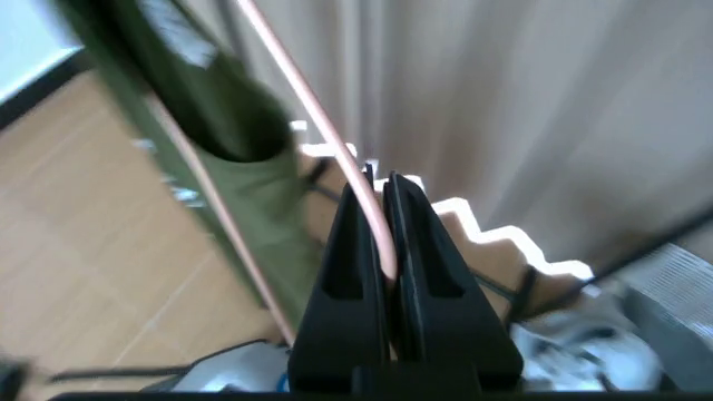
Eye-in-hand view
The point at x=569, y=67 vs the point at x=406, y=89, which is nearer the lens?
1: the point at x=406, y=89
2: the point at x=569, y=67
2
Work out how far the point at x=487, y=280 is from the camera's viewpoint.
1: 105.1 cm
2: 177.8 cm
1
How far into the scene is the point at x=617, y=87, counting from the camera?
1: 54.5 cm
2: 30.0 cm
1
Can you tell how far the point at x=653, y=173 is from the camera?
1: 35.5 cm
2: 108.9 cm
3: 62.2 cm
3
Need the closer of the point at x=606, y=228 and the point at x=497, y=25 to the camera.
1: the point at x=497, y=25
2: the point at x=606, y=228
1
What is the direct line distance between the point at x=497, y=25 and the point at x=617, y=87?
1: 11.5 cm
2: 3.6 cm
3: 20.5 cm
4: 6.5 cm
3
